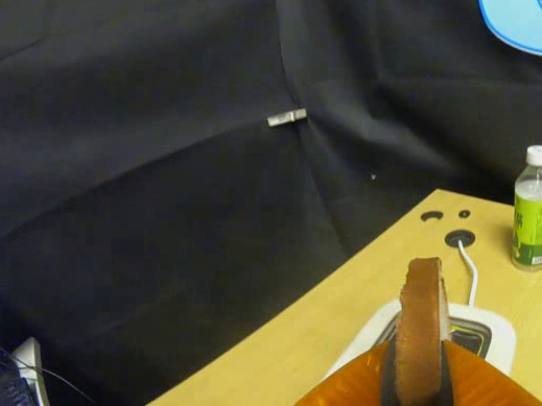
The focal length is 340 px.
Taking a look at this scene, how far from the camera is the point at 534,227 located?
14.31 inches

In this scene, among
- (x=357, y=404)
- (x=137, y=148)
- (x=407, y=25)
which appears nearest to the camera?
(x=357, y=404)

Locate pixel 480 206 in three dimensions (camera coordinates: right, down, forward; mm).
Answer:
(429, 7, 611)

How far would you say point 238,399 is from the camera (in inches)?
16.74

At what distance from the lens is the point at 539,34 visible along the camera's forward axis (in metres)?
0.367

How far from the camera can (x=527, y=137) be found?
1.592 ft

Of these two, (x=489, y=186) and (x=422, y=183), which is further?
(x=422, y=183)

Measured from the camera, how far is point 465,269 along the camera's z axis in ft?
1.547

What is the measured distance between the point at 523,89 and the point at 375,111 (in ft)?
1.202

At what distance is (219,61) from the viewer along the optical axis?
2.452 ft

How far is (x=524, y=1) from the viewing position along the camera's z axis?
0.353 metres

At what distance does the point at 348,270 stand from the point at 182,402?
40.9 cm

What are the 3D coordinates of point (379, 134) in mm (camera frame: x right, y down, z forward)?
(254, -193, 783)

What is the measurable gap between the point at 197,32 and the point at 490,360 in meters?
0.847

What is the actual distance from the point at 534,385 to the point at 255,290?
735 millimetres

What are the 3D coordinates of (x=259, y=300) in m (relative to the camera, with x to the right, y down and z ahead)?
(-0.047, 0.297, 0.917)

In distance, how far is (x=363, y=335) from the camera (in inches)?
9.80

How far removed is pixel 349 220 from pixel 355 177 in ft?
0.484

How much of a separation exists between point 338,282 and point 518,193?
1.140 feet

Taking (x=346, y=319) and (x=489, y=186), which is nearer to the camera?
(x=346, y=319)

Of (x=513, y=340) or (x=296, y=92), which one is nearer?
(x=513, y=340)

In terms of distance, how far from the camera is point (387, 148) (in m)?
0.787

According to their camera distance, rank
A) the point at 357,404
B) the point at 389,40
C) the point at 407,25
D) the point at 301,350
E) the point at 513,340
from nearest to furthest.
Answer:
the point at 357,404 < the point at 513,340 < the point at 301,350 < the point at 407,25 < the point at 389,40
